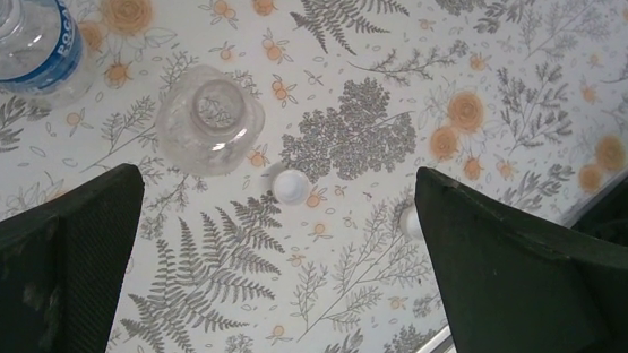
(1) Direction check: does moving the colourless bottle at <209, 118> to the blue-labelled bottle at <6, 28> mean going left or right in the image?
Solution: left
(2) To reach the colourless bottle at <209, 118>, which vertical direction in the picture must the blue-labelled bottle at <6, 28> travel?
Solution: down
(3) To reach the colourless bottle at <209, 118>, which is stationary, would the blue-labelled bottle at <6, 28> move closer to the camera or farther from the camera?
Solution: farther
